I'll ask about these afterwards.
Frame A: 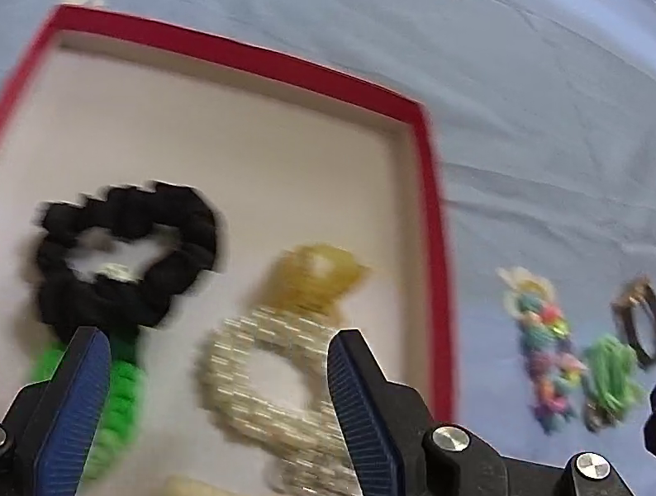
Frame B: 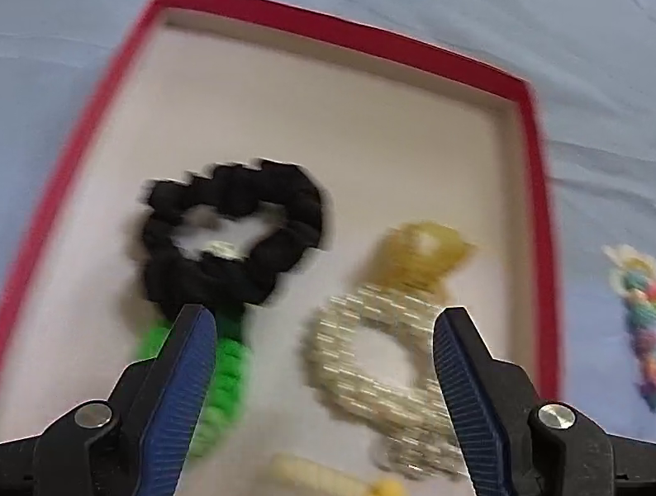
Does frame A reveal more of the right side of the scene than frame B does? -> Yes.
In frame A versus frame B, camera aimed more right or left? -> Right.
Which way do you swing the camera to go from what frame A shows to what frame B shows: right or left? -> Left.
